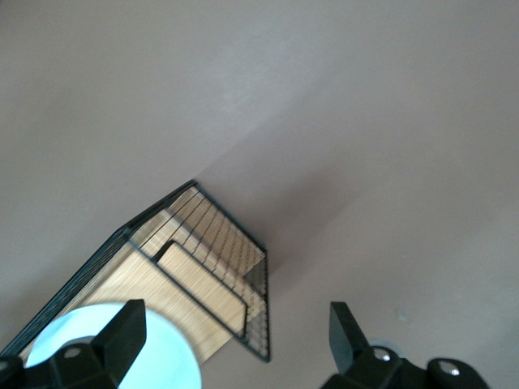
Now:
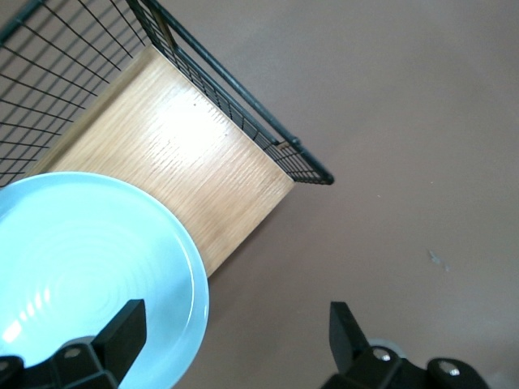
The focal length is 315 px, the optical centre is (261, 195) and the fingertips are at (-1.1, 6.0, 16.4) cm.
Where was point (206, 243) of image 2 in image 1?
[201, 341]
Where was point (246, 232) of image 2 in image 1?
[228, 337]
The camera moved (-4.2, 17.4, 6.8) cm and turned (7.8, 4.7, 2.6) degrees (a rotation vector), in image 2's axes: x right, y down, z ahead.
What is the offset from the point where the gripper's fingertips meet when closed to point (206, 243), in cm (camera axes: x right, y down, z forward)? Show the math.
Same point in image 1: (201, 341)
Lens distortion: small
With the camera's turn undone = (201, 341) rotated by (-7.8, -4.7, -2.6) degrees = (176, 404)
Shift in y = 404 − 243 = 161 px
Pixels from centre = 404 − 195 = 209 px
Depth = (focal length × move down − pixels from centre × move ahead) / shift = (315 × 17.4 − 209 × 6.8) / 161 = (5481 − 1421.2) / 161 = 4059.8 / 161 = 25.2 cm
Right of the camera = (x − centre x) × depth / focal length = (206 − 261) × 25.2 / 315 = -4.4 cm
Down from the camera = (y − centre y) × depth / focal length = (243 − 195) × 25.2 / 315 = 3.8 cm
Offset = (right, down, depth) − fingertips = (-4.4, 3.8, 25.2) − (-1.1, 6.0, 16.4) = (-3.3, -2.2, 8.8) cm
Between the fingers? no
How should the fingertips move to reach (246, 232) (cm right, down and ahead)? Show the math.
Same point in image 1: (228, 337)
Lens distortion: small
With the camera's turn undone = (228, 337) rotated by (-7.8, -4.7, -2.6) degrees = (206, 397)
Shift in y = 397 − 232 = 165 px
Pixels from centre = 397 − 195 = 202 px
Depth = (focal length × move down − pixels from centre × move ahead) / shift = (315 × 17.4 − 202 × 6.8) / 165 = (5481 − 1373.6) / 165 = 4107.4 / 165 = 24.9 cm
Right of the camera = (x − centre x) × depth / focal length = (246 − 261) × 24.9 / 315 = -1.2 cm
Down from the camera = (y − centre y) × depth / focal length = (232 − 195) × 24.9 / 315 = 2.9 cm
Offset = (right, down, depth) − fingertips = (-1.2, 2.9, 24.9) − (-1.1, 6.0, 16.4) = (-0.1, -3.1, 8.5) cm
Between the fingers? no
